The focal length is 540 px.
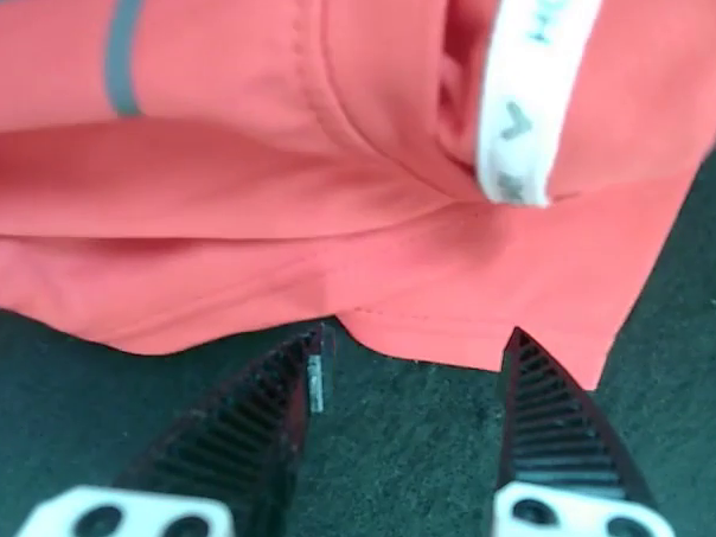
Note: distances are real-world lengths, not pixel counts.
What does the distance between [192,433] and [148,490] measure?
0.045 ft

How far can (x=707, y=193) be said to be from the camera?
0.154 meters

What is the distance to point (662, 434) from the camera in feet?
0.600

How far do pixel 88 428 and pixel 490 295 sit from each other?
14.0 centimetres

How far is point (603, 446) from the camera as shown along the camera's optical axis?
91 mm

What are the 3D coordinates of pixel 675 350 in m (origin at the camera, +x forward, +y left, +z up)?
(0.171, -0.099, -0.025)

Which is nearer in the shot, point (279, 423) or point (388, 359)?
point (279, 423)

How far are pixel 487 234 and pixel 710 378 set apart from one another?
0.089m

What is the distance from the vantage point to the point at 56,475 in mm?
189

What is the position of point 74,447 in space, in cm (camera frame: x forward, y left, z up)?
(18.5, 9.7, -6.1)

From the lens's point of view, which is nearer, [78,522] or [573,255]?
[78,522]

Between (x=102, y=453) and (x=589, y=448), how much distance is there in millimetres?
161

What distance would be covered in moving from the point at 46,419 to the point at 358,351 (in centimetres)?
10.9

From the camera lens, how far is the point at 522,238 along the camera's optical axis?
161mm

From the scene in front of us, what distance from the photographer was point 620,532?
0.245 feet

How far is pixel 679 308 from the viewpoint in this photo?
166 mm

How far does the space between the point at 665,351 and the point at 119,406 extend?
0.580 feet

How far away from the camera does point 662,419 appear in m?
0.181

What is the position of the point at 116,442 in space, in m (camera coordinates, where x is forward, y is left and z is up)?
(0.184, 0.082, -0.059)

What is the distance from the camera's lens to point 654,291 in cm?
16.4

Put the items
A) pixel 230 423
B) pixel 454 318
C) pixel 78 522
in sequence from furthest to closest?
1. pixel 454 318
2. pixel 230 423
3. pixel 78 522

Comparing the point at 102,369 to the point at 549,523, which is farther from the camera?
the point at 102,369

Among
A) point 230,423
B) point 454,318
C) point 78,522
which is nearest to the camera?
point 78,522
